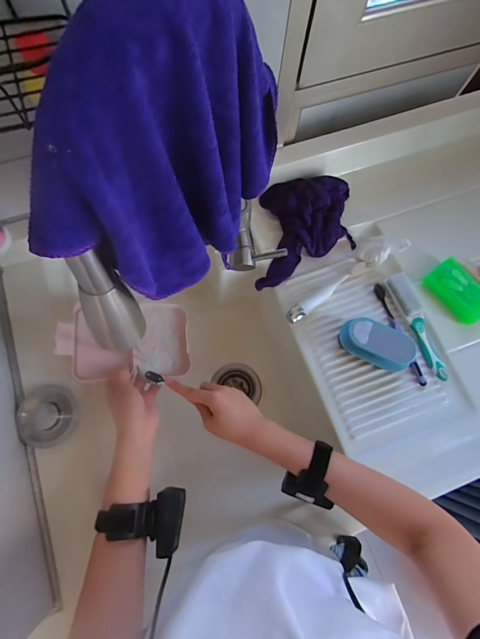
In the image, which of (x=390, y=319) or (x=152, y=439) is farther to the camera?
(x=390, y=319)

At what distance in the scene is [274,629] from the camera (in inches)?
8.94

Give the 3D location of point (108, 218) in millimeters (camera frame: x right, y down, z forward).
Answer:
(-73, -56, 177)

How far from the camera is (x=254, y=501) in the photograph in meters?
0.605

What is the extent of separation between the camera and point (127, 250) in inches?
7.86

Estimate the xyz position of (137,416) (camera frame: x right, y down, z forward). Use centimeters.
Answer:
(-13.3, 12.8, 41.6)

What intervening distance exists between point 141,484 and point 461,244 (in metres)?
0.681

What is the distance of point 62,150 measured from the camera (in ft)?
0.501

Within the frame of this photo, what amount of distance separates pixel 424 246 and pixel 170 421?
0.621 m

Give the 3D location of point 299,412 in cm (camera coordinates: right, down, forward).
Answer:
(11.9, 18.6, 63.4)

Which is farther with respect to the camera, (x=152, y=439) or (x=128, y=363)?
(x=128, y=363)

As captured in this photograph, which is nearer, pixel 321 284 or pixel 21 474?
pixel 21 474

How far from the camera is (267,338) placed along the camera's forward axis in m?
0.689

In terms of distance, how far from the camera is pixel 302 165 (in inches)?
22.57

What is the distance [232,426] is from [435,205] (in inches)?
22.98

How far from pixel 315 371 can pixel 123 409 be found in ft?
0.985

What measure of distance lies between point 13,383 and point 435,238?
78.5 cm

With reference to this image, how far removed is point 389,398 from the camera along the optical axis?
19.69 inches

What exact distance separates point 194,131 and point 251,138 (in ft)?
0.324

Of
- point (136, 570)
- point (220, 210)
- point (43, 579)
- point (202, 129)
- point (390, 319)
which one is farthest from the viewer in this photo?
point (390, 319)

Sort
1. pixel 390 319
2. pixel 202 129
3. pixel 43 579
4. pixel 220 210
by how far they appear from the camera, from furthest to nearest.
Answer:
pixel 390 319 > pixel 43 579 > pixel 220 210 > pixel 202 129

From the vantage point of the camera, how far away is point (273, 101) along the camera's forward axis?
30.7 centimetres

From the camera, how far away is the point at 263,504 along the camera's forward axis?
59.8 cm
